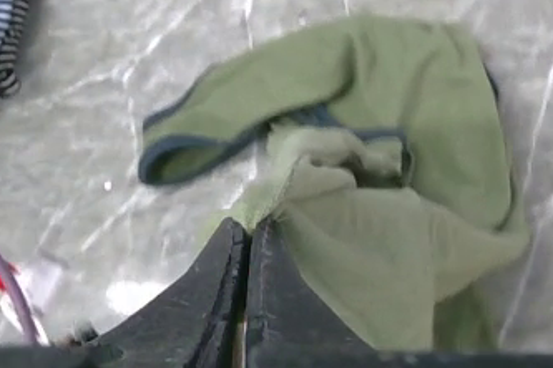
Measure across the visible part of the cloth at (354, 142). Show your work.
True size ~ 30.8 cm
Edges: (237, 58), (514, 257)
Size in pixels = sqrt((514 - 237)**2 + (257 - 58)**2) = 341 px
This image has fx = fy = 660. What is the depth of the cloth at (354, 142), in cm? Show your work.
Distance from the camera = focal length * true size / size in pixels = 660 * 30.8 / 341 = 59.6 cm
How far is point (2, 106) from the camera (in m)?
0.702
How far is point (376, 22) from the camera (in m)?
0.589
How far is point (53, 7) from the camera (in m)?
0.732
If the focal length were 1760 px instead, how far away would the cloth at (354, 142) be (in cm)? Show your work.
Distance from the camera = focal length * true size / size in pixels = 1760 * 30.8 / 341 = 159.0 cm
